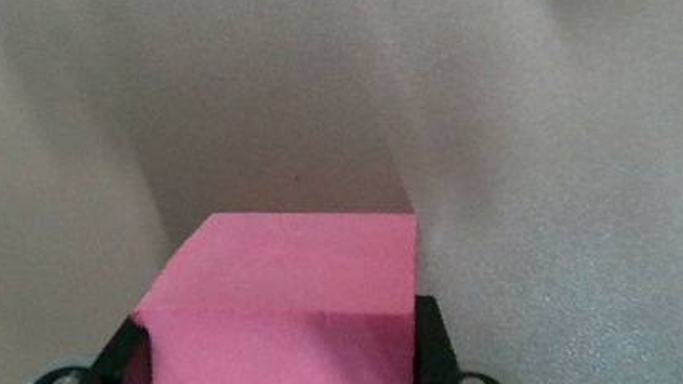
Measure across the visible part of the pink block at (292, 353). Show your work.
Physical size ≈ 5.2 cm
Opposite edges: (152, 353), (412, 353)
Size in the image = 412 − 152 = 260 px
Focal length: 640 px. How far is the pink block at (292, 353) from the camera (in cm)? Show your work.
Distance = focal length × physical size ÷ size in the image = 640 × 5.2 ÷ 260 = 12.8 cm
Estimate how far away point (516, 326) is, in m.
0.18
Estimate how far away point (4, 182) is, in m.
0.20
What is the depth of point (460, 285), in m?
0.18
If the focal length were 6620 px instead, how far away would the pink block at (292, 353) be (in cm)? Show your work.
Distance = focal length × physical size ÷ size in the image = 6620 × 5.2 ÷ 260 = 132.4 cm
